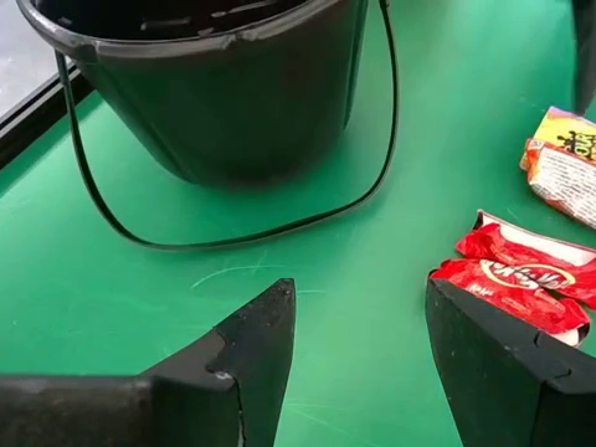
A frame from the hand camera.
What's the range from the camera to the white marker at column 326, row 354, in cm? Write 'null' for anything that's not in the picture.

null

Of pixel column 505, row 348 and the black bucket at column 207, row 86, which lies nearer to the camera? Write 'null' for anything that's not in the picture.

Pixel column 505, row 348.

